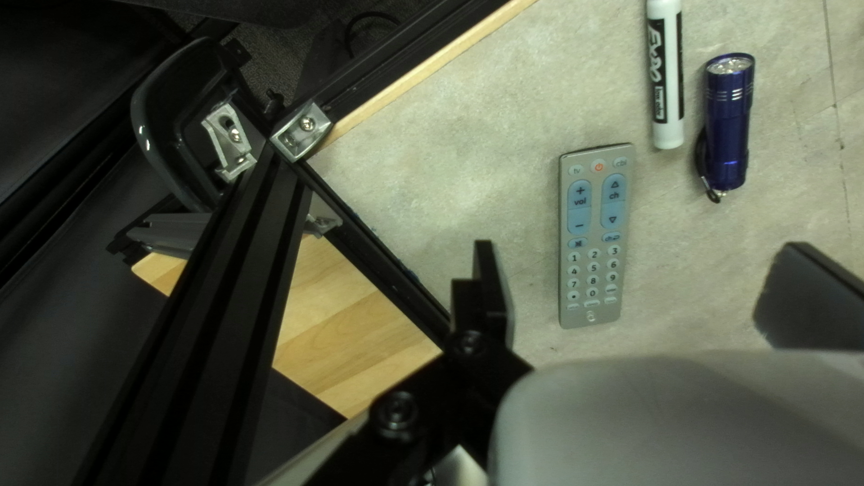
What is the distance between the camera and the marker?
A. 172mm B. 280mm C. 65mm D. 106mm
B.
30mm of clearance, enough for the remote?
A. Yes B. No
B.
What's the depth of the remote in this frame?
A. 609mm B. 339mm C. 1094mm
B.
